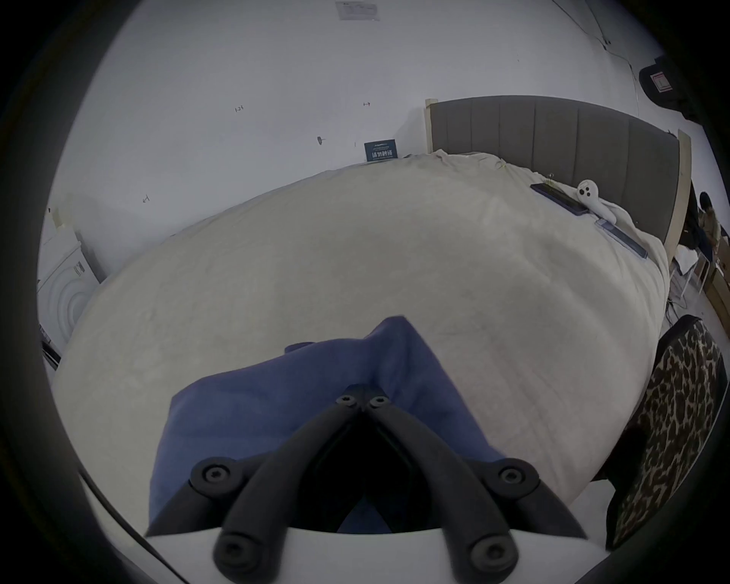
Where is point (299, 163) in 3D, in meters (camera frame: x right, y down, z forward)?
(-0.324, -0.629, 0.899)

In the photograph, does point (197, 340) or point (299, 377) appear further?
point (197, 340)

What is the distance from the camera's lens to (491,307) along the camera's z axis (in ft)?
0.612

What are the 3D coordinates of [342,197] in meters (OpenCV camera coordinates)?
(-0.056, -0.232, 0.488)

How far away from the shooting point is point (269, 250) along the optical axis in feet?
1.082

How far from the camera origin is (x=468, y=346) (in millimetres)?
162

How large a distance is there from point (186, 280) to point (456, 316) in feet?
1.439

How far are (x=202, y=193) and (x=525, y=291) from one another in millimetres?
1247

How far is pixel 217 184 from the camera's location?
31.50 inches

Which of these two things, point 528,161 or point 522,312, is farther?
point 528,161

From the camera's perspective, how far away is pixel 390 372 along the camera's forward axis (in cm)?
12.0

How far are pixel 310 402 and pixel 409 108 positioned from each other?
4.361 feet

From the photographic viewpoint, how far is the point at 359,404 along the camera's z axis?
0.090 metres

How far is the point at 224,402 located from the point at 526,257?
35.2 cm

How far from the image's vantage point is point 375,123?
0.886 metres

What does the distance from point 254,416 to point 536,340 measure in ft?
0.752

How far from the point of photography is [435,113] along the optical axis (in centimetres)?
79.2

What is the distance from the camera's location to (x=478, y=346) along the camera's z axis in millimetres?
160

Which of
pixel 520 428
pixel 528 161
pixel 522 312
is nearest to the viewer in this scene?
pixel 520 428

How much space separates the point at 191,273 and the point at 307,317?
0.308m

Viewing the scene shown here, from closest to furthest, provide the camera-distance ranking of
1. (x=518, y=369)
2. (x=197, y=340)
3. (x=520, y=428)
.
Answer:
1. (x=520, y=428)
2. (x=518, y=369)
3. (x=197, y=340)

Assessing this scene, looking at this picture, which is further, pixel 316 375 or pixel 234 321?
pixel 234 321

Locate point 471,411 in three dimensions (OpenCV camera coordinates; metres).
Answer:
(0.073, 0.083, 0.124)
